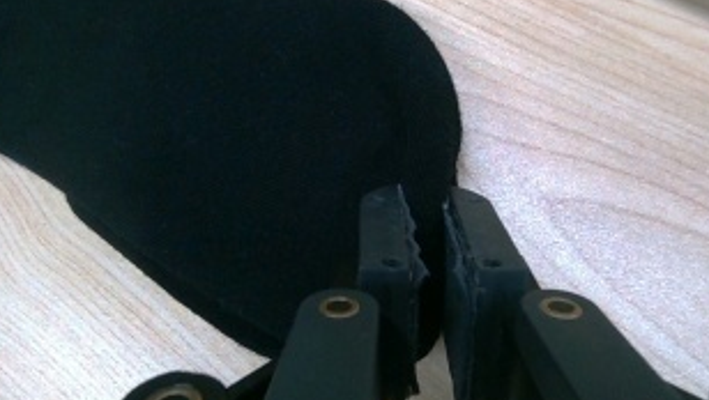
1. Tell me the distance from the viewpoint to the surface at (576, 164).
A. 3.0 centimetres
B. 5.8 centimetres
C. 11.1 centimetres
C
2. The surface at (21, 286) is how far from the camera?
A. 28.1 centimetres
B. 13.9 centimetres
B
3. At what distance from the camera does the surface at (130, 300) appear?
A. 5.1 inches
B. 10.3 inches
A
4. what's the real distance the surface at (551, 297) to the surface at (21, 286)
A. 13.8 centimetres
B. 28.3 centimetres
A
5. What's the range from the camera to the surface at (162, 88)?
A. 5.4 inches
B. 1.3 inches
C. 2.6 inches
A
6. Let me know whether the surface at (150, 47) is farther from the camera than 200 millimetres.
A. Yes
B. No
B
